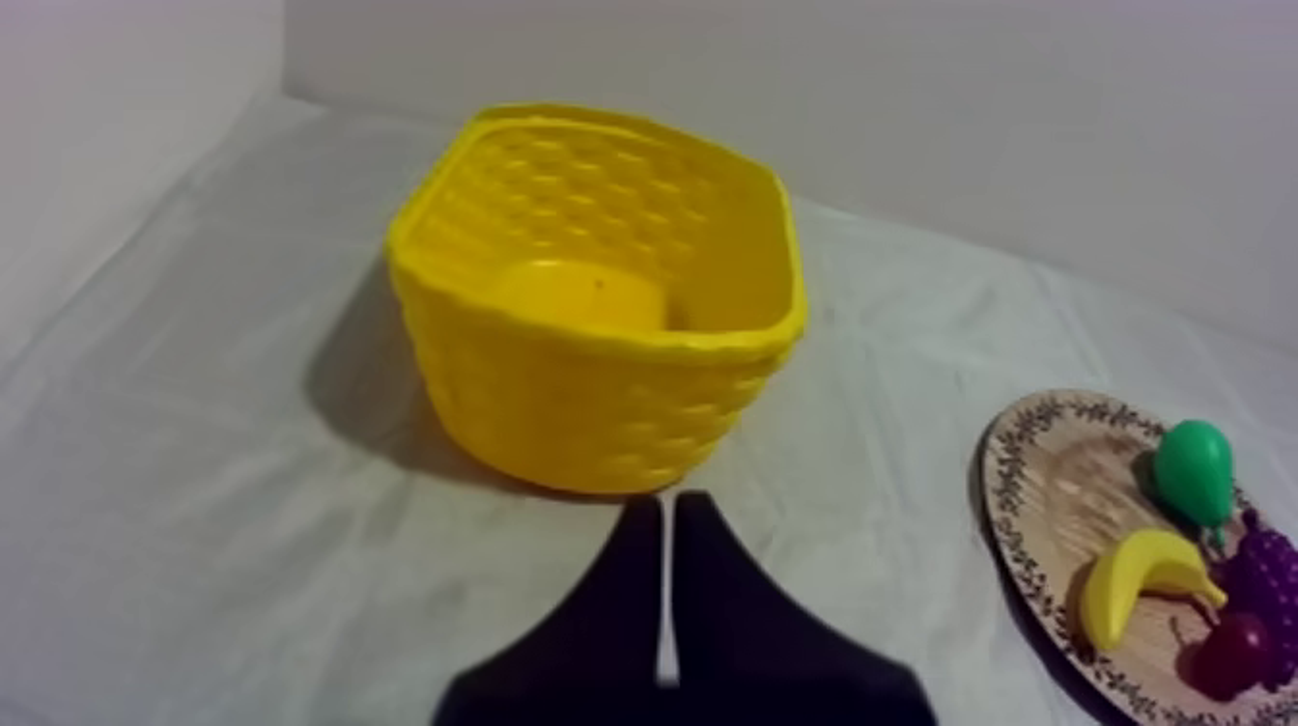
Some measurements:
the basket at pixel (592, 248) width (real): 7.0 inches.
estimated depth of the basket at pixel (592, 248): 20.1 inches.
